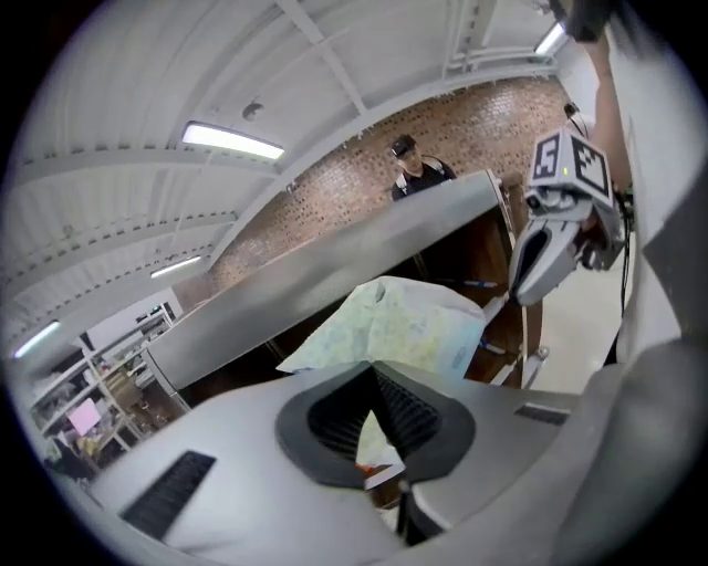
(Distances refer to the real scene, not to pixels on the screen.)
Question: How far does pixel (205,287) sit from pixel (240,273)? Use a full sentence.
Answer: Measured point to point, pixel (240,273) and pixel (205,287) are 4.0 feet apart.

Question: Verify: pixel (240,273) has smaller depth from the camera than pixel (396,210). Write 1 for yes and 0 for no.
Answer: 0

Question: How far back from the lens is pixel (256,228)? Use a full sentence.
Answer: Pixel (256,228) has a depth from the camera of 8.6 feet.

